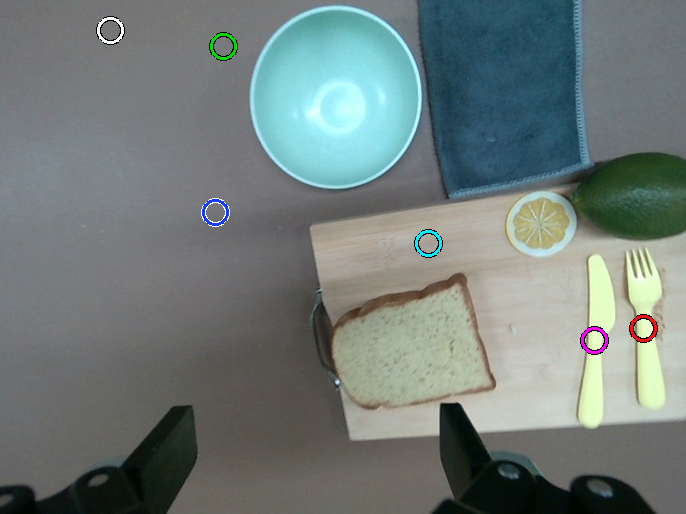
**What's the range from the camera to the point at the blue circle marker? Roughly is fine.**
41 centimetres.

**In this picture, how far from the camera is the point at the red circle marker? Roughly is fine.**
37 centimetres.

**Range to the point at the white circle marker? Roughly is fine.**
38 centimetres.

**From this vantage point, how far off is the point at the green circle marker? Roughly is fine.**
37 centimetres.

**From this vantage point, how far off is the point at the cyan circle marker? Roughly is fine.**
38 centimetres.

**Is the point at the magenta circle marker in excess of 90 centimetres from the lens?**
No.

